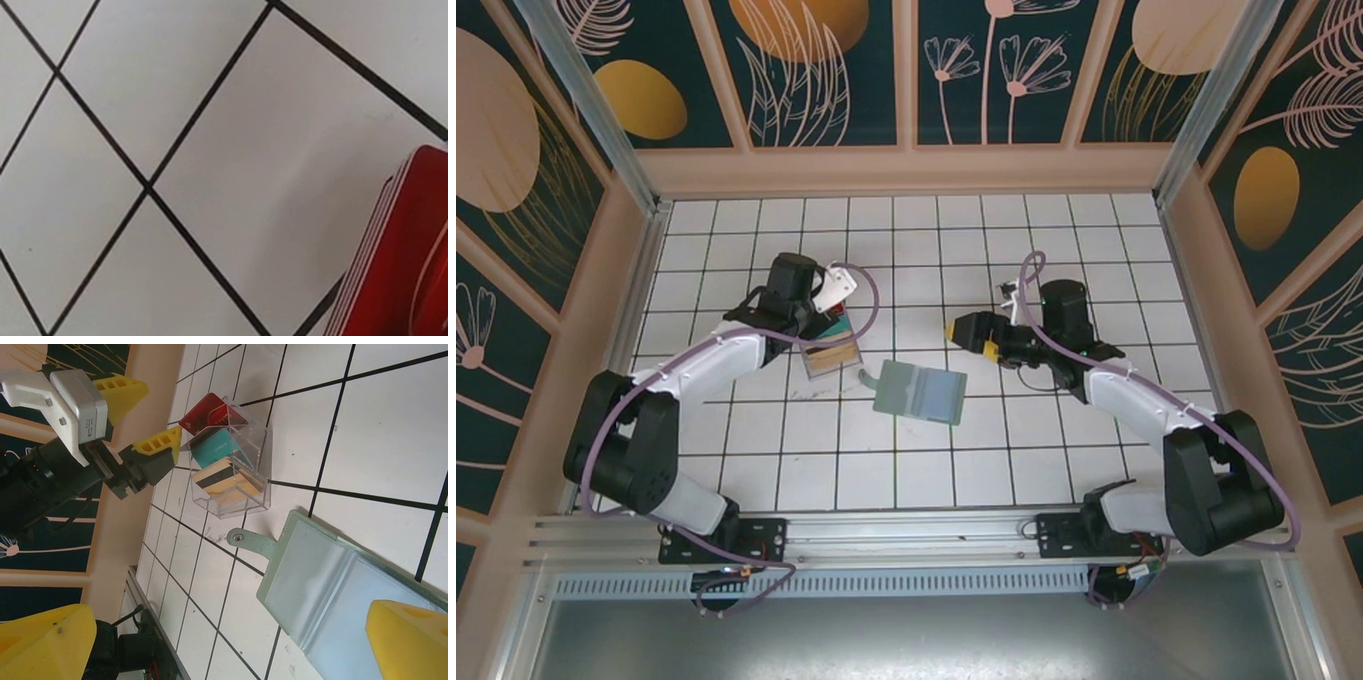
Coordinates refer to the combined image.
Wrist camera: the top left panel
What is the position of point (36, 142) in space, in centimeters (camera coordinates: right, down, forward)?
(-10.1, -1.4, 34.0)

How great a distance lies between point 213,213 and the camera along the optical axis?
254mm

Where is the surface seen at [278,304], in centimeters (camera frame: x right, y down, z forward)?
(2.1, 5.1, 22.8)

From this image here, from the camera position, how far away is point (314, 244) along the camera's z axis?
8.74 inches

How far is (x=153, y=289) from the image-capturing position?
0.27 m

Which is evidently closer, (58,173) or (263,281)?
(263,281)

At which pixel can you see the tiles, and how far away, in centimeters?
(229, 35), 26.2 centimeters

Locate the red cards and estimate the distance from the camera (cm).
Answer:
[430, 328], 13.3 cm

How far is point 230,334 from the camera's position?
240mm

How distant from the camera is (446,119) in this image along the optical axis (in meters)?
0.20

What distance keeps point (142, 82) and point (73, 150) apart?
5.6 centimetres

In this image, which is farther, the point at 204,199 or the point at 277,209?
the point at 204,199

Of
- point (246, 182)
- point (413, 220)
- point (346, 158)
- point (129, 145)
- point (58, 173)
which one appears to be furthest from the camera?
point (58, 173)

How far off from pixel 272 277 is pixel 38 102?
183 millimetres

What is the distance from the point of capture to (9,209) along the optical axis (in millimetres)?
347

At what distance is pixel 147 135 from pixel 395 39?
4.87 inches

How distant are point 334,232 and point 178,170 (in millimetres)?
83

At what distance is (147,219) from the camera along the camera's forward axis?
0.913ft

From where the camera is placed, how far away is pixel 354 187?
21.5 centimetres
